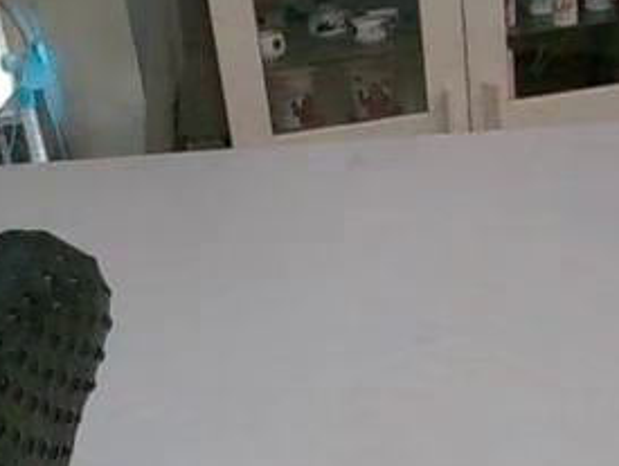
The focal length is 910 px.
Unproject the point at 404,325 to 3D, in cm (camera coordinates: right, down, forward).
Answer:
(3.4, 3.4, 33.1)

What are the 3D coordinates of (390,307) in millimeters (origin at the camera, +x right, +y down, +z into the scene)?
(31, 28, 345)

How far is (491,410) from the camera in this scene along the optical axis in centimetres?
27.7

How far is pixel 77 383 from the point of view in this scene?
0.314 feet

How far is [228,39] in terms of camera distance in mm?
1112

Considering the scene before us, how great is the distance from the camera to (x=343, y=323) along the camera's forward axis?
0.339m

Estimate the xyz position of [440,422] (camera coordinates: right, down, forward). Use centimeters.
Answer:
(3.9, 5.7, 27.6)

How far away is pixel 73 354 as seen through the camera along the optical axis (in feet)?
0.308

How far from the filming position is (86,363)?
0.099 metres

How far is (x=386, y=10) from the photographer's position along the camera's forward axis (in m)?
1.160

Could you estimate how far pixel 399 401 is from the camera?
28.8 cm

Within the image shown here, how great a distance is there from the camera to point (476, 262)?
0.371 m
